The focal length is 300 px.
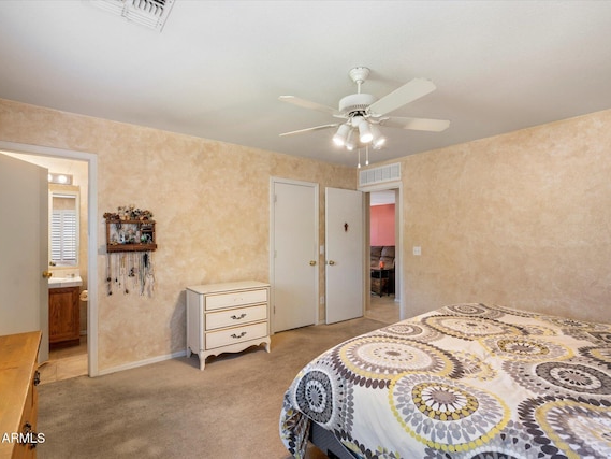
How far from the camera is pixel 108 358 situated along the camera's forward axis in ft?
9.41

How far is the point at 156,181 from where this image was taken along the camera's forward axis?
3129 millimetres

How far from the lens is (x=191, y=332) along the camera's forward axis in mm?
3133

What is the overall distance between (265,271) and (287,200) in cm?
99

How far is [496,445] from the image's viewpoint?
98 cm

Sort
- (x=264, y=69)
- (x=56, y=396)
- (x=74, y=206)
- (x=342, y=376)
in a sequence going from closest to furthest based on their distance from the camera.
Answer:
(x=342, y=376)
(x=264, y=69)
(x=56, y=396)
(x=74, y=206)

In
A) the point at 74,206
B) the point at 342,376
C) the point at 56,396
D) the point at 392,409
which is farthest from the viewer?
the point at 74,206

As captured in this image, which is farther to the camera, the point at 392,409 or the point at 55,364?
the point at 55,364

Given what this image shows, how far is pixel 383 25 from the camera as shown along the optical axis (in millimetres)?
1541

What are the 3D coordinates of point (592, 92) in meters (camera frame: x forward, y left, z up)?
(2.26, -2.19, 1.04)

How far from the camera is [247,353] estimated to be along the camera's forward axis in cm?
334

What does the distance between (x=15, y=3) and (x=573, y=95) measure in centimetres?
354

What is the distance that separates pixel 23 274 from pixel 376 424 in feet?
11.0

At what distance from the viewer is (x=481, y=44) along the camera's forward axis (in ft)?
5.55

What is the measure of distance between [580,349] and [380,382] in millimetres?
1174

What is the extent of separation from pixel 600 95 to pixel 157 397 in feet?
13.8

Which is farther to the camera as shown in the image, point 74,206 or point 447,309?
point 74,206

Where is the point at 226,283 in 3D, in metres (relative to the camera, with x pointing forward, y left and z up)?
(3.52, 0.92, -0.62)

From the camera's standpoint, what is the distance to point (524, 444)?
950 millimetres

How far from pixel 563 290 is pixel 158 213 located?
4.04 metres

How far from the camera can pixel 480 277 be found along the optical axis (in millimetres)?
3386

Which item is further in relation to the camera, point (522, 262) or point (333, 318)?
point (333, 318)

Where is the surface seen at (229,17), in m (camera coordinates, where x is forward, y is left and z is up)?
(1.52, 0.38, 1.06)
